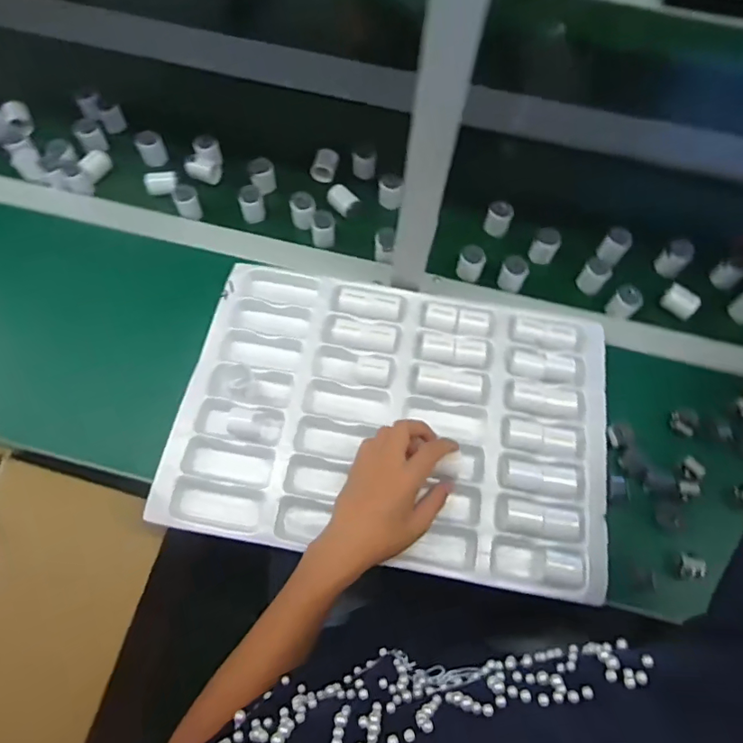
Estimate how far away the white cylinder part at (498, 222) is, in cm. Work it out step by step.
Opposite edges: (505, 201), (492, 237)
Actual size ≈ 5.2 cm
Apparent size = √((505 − 492)² + (237 − 201)²) = 38 px
Focal length ≈ 520 px
Distance from the camera = focal length × actual size ÷ apparent size = 520 × 5.2 ÷ 38 = 71.2 cm
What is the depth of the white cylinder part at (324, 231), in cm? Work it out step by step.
Opposite edges: (323, 209), (322, 248)
Actual size ≈ 5.3 cm
Apparent size = √((323 − 322)² + (248 − 209)²) = 39 px
Distance from the camera = focal length × actual size ÷ apparent size = 520 × 5.3 ÷ 39 = 70.7 cm
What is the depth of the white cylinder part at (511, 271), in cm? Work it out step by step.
Opposite edges: (519, 255), (507, 292)
Actual size ≈ 4.9 cm
Apparent size = √((519 − 507)² + (292 − 255)²) = 39 px
Distance from the camera = focal length × actual size ÷ apparent size = 520 × 4.9 ÷ 39 = 65.3 cm
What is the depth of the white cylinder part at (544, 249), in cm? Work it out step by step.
Opposite edges: (553, 228), (535, 264)
Actual size ≈ 5.4 cm
Apparent size = √((553 − 535)² + (264 − 228)²) = 40 px
Distance from the camera = focal length × actual size ÷ apparent size = 520 × 5.4 ÷ 40 = 70.2 cm
